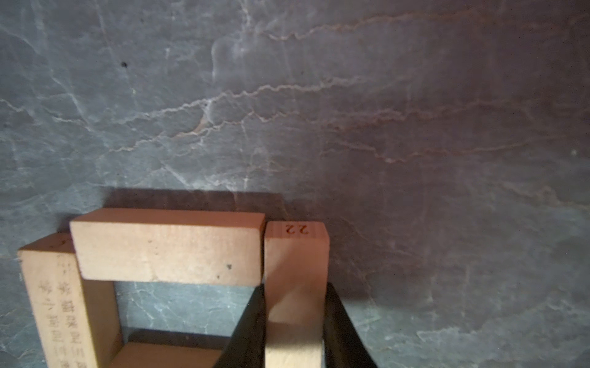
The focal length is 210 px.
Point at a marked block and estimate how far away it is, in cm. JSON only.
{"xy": [296, 242], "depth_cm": 7.7}
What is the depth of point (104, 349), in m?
0.098
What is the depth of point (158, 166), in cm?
8.9
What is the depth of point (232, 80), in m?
0.080
